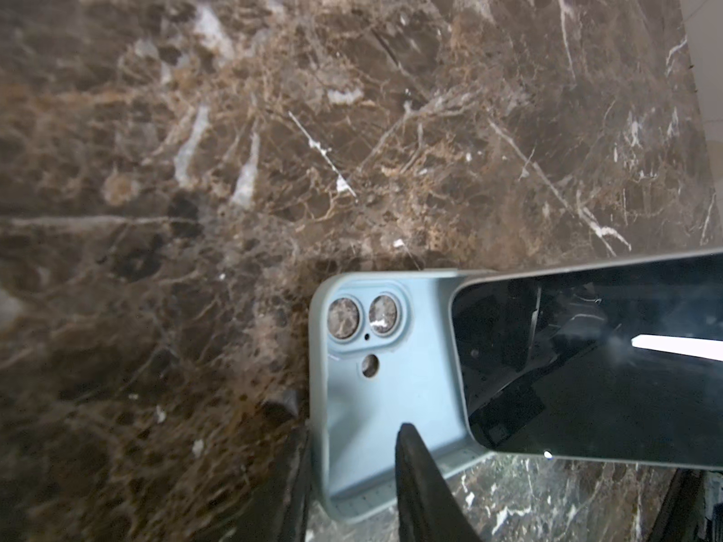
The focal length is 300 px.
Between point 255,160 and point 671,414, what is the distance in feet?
0.503

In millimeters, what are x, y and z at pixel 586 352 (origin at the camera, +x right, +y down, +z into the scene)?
(77, 26, 107)

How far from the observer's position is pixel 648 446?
105 mm

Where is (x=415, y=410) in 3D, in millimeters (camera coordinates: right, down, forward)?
(21, 50, 118)

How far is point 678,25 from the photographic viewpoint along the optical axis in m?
0.341

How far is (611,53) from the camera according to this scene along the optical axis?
243 mm

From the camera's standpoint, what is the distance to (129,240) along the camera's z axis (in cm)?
7.8

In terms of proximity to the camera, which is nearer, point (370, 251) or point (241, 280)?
point (241, 280)

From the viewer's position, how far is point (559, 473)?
17.4 cm

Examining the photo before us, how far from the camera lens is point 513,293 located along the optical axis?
0.367 feet

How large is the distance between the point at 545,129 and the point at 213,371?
0.212 m

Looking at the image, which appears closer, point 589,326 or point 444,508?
point 444,508

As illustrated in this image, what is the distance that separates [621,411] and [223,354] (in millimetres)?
132

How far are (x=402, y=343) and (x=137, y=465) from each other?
3.39 inches

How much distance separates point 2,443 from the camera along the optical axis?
64mm

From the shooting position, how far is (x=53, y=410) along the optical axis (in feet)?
0.224

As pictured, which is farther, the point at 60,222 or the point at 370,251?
the point at 370,251

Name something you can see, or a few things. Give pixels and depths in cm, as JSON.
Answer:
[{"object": "phone case", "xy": [391, 390], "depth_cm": 11.3}]
